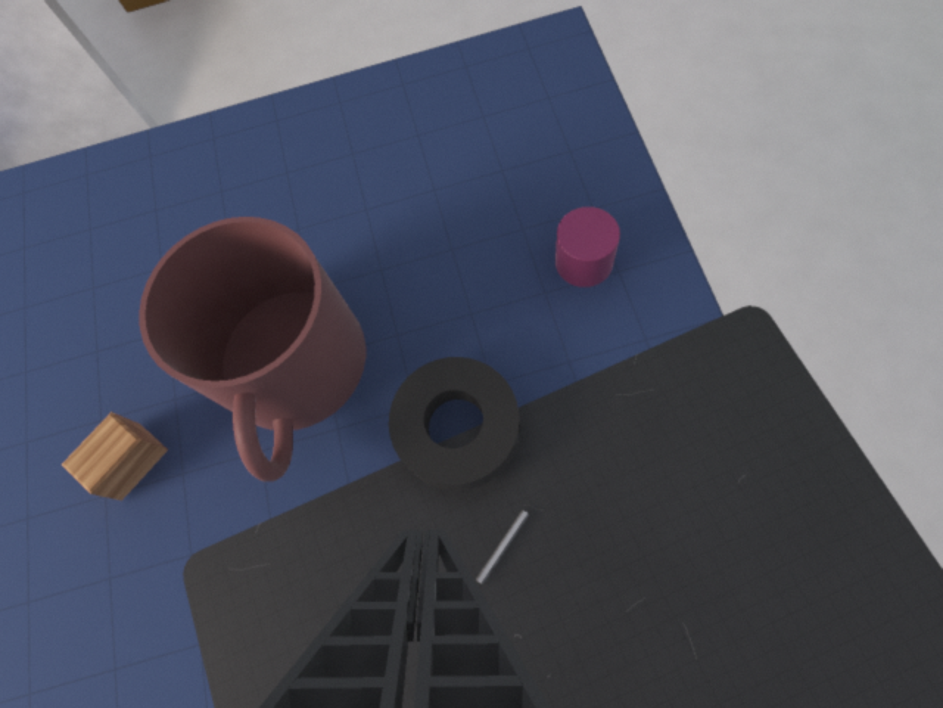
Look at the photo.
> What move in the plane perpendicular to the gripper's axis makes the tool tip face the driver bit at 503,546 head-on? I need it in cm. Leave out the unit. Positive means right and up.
3.3, -8.3
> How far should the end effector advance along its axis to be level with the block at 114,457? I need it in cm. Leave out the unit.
15.2
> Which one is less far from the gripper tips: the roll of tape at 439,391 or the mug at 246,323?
roll of tape
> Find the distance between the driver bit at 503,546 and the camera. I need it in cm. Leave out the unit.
32.7
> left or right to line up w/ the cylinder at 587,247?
right
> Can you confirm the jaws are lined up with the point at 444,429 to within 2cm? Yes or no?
no
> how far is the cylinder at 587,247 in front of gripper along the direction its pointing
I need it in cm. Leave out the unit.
19.0
